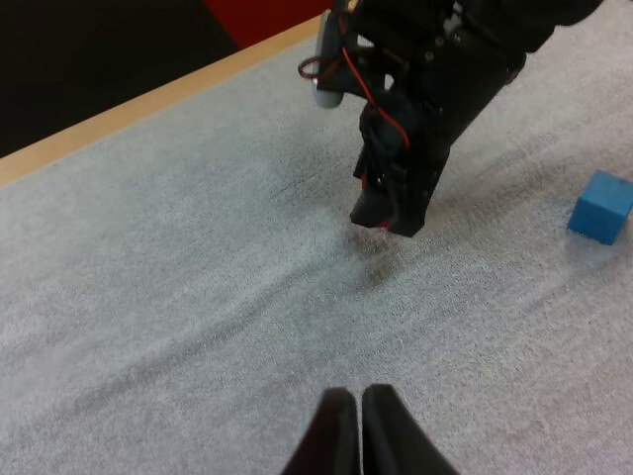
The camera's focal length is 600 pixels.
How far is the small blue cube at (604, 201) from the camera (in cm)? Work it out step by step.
True size ~ 5.4 cm
Edge pixels: (590, 236), (616, 176)
Apparent size = sqrt((616 - 590)**2 + (236 - 176)**2) = 65 px
Distance = focal length * true size / apparent size = 600 * 5.4 / 65 = 49.8 cm
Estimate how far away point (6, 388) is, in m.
0.483
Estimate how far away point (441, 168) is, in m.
0.438
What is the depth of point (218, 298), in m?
0.521
